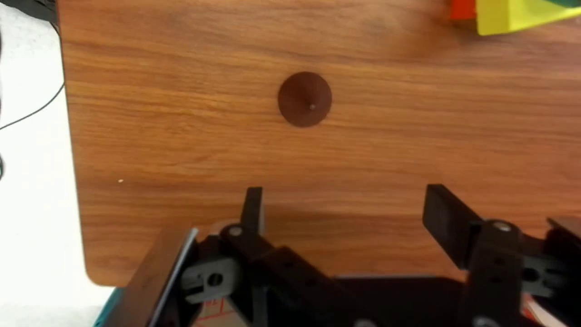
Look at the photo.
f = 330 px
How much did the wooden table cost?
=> I can't tell from the photo.
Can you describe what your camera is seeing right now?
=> I see a wooden tabletop from above with a small dark brown, round, pointed object on it, some brightly coloured items at the top right corner, and black gripper parts along the bottom.
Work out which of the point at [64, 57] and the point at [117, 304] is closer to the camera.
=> The point at [117, 304].
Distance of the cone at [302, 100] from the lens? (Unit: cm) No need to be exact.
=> 24 centimeters.
